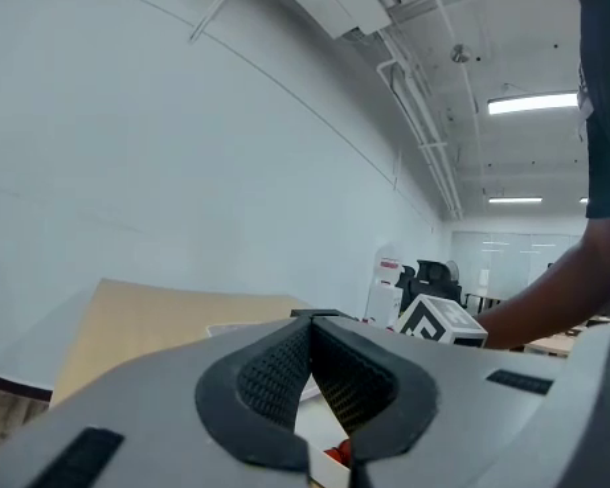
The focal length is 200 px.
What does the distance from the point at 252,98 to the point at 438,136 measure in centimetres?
221.4

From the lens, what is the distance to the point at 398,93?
4.892ft

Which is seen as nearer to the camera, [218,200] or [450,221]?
[218,200]

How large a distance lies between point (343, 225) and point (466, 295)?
433.4 centimetres

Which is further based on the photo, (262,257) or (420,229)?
(420,229)

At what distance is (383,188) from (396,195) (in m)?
0.399

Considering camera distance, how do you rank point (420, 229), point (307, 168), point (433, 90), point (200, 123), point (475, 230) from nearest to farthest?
1. point (200, 123)
2. point (307, 168)
3. point (433, 90)
4. point (420, 229)
5. point (475, 230)

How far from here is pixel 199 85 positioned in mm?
773

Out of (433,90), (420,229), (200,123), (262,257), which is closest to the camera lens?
(200,123)

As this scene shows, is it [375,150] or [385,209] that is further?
[385,209]

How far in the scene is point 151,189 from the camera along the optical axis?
73.6 centimetres

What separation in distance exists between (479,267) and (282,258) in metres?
5.327

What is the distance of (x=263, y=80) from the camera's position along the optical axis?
1012 mm

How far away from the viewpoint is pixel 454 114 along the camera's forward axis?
2.415 metres

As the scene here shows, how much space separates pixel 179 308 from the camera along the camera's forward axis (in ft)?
2.122

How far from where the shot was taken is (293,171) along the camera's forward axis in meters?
1.268

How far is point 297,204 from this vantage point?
1324 mm

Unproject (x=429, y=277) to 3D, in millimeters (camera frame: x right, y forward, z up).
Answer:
(947, 1388, -273)

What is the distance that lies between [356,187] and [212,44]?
1.583 metres

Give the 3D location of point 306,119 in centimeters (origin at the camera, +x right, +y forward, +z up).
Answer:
(0.7, 128.9, 90.8)

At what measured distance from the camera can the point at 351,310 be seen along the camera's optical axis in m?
1.928

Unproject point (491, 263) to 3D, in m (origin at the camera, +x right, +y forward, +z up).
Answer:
(4.587, 3.879, -0.629)

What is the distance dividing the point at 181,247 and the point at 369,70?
8.919 feet
